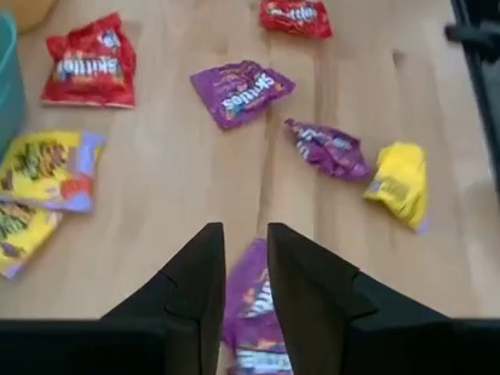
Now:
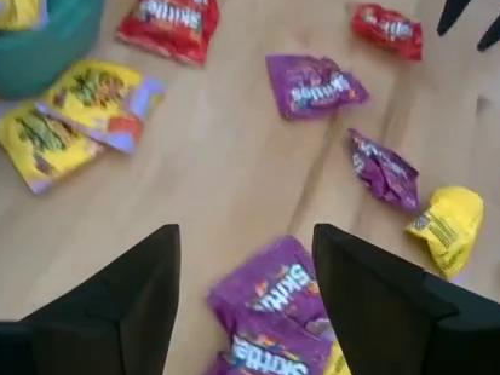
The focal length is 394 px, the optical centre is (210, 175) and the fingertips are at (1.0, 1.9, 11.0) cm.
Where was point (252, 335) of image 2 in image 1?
[252, 343]
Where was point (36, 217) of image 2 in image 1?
[19, 300]
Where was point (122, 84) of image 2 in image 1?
[63, 147]
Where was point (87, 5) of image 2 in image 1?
[5, 88]
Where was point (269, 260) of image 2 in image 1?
[250, 267]
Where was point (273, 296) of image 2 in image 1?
[262, 300]
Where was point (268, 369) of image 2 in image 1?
[276, 368]
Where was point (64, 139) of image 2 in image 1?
[24, 218]
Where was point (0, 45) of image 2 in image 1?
out of view
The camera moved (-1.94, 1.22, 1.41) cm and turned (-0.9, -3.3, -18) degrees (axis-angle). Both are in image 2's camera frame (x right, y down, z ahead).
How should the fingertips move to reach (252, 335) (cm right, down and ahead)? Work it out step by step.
In image 1: (252, 343)
Lens distortion: small
Without the rotation = (252, 343) rotated by (0.9, 3.3, 18) degrees = (221, 345)
Disparity in x = 221 - 252 = -31 px
Pixels from centre = 221 - 210 = 11 px
Depth = (focal length * move right - pixels from centre * move ahead) / disparity = (394 * (-1.94) - 11 * 1.41) / (-31) = (-764.36 - 15.51) / (-31) = -779.87 / (-31) = 25.2 cm
Right of the camera = (x - centre x) * depth / focal length = (252 - 210) * 25.2 / 394 = 2.7 cm
Down from the camera = (y - centre y) * depth / focal length = (335 - 175) * 25.2 / 394 = 10.2 cm
From the fingertips = (right, down, depth) - fingertips = (2.7, 10.2, 25.2) - (1.0, 1.9, 11.0) = (1.7, 8.3, 14.2) cm
Between the fingers? no
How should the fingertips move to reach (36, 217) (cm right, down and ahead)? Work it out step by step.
In image 1: (19, 300)
Lens distortion: small, but the shift is too small to rely on once the turn is undone
Depth by eye: about 27.0 cm
Right of the camera = (x - centre x) * depth / focal length = (36 - 210) * 27.0 / 394 = -11.9 cm
Down from the camera = (y - centre y) * depth / focal length = (217 - 175) * 27.0 / 394 = 2.9 cm
From the fingertips = (right, down, depth) - fingertips = (-11.9, 2.9, 27.0) - (1.0, 1.9, 11.0) = (-12.9, 1.0, 16.0) cm
Between the fingers? no
